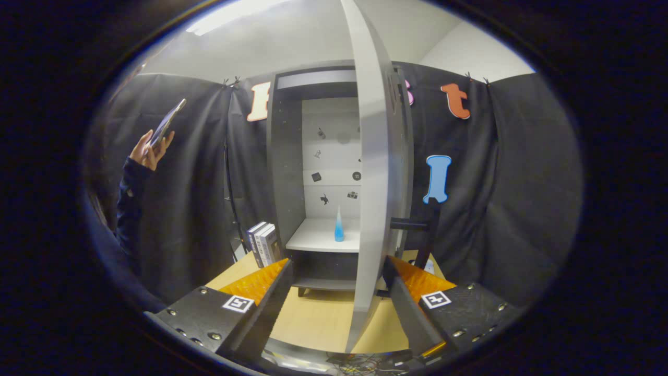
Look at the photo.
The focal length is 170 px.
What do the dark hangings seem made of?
They seem to be made of black fabric.
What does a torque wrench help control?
How tightly a bolt is fastened
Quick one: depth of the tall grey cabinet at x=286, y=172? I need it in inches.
Approximately 21.1 inches.
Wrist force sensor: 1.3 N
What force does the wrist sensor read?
1.3 N
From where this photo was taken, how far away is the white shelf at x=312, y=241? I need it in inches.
Approximately 21.4 inches.
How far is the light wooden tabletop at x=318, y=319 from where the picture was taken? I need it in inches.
Approximately 18.3 inches.
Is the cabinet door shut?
No, it's open.
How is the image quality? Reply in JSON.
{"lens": "fisheye", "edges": "dark vignette", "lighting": "bright overhead light"}
